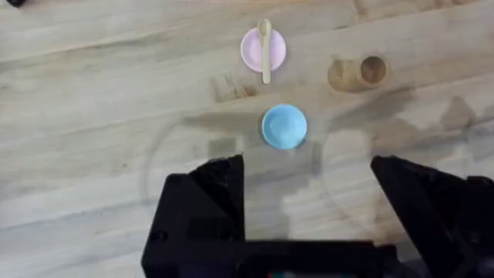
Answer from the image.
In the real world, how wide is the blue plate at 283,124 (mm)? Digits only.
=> 79
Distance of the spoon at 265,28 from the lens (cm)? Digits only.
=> 47.7
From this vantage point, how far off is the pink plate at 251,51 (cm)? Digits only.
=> 48.7
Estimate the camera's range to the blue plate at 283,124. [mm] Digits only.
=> 491
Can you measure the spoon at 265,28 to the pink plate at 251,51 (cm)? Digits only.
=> 4.4
